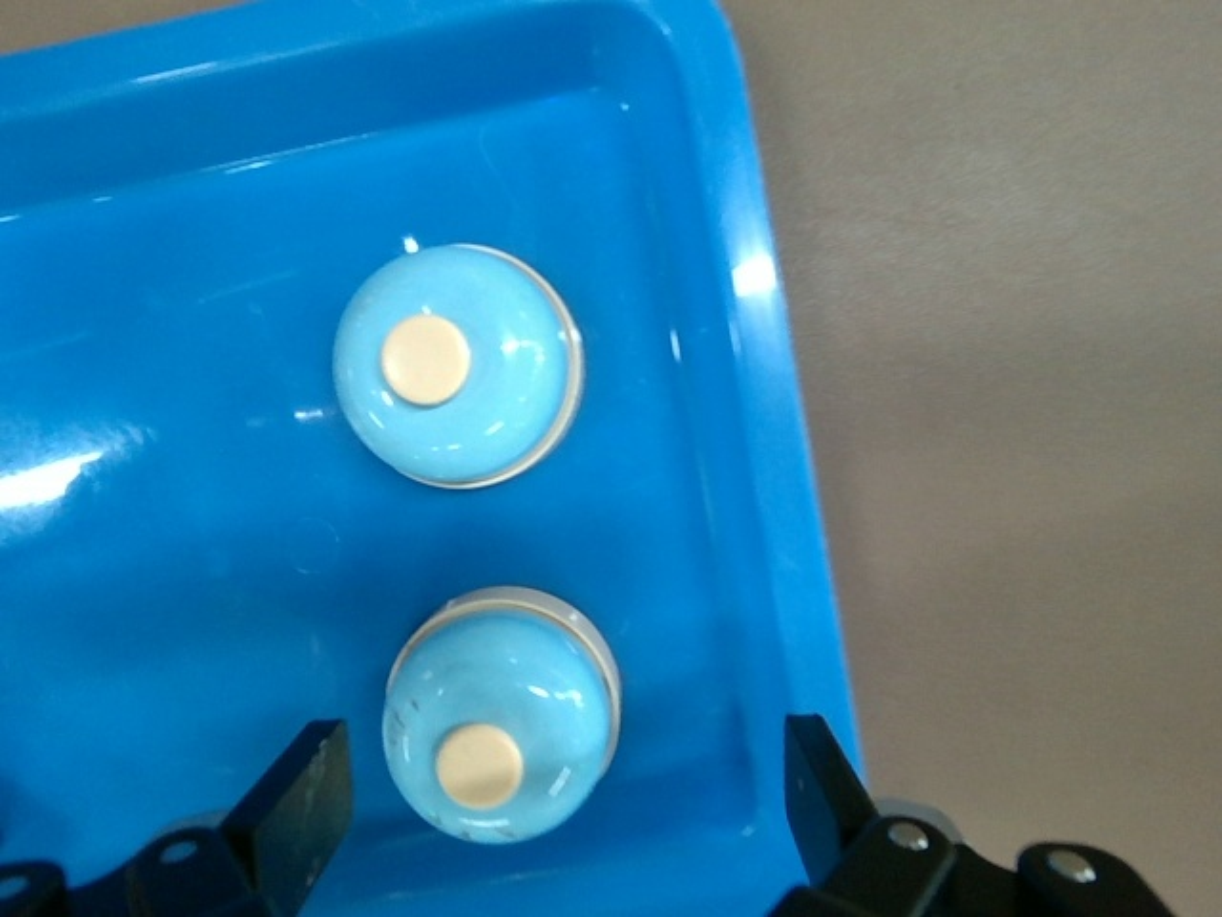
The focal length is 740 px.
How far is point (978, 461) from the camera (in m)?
0.21
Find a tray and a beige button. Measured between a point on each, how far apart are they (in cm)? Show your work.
Tray: at (218, 572), depth ≈ 21.4 cm
Beige button: at (426, 354), depth ≈ 16.7 cm
Offset in the image plane ≈ 9.2 cm
Depth offset = 21.4 - 16.7 = 4.7 cm
Straight-line distance = √(offset in the image plane² + depth offset²) = √(9.2² + 4.7²) = 10.3 cm
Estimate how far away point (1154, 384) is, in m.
0.20
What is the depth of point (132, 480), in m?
0.21
